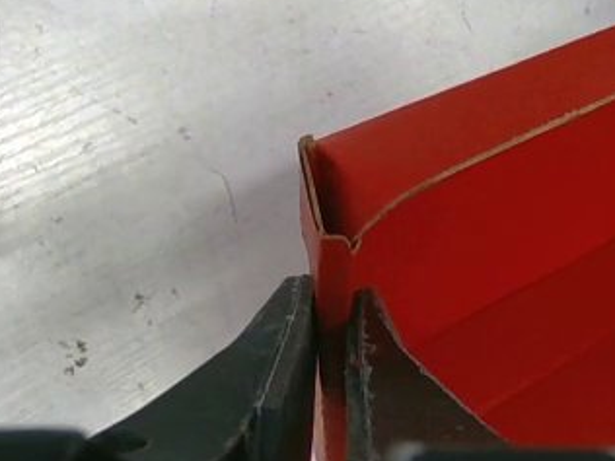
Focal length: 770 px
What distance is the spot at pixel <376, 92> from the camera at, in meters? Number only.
0.282
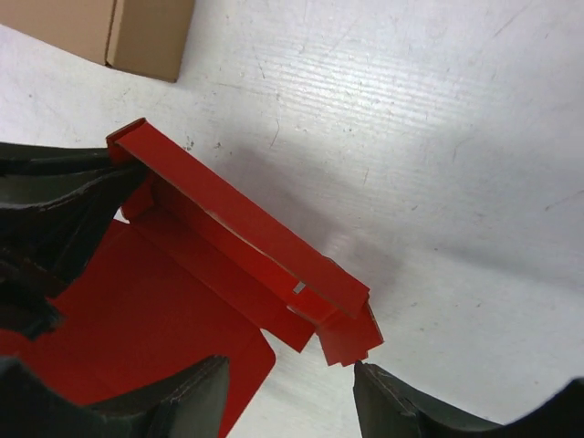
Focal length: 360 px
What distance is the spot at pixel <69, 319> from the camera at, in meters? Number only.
0.186
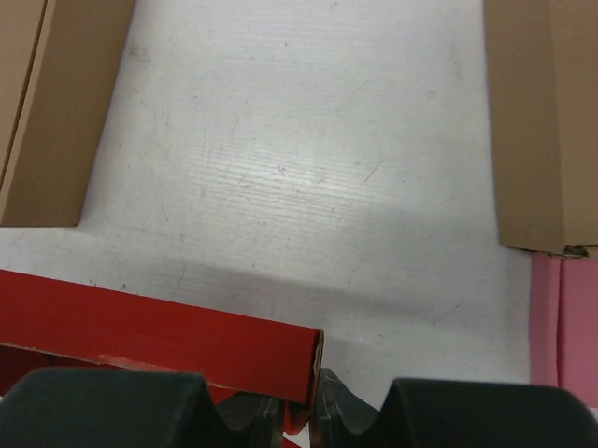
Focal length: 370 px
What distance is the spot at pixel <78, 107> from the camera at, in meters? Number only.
0.241
